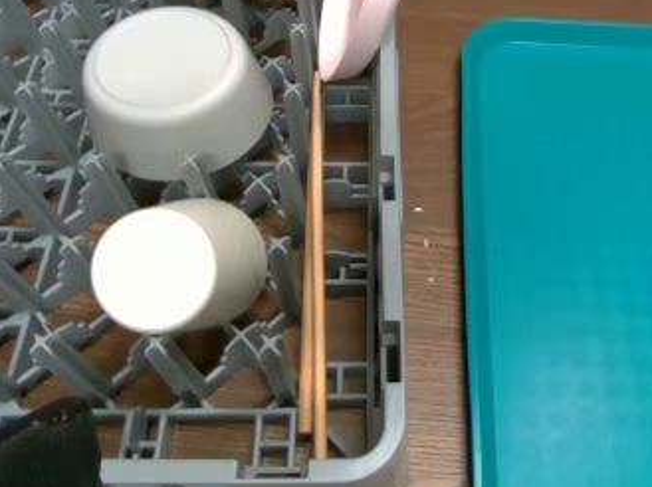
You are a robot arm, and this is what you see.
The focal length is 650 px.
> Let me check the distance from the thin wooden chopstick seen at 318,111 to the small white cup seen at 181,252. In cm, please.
Roughly 15.9 cm.
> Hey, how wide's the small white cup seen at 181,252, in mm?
It measures about 59 mm.
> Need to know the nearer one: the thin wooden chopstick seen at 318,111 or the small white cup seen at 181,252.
The small white cup is closer to the camera.
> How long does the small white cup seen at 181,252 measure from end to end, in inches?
Somewhere around 3.5 in.
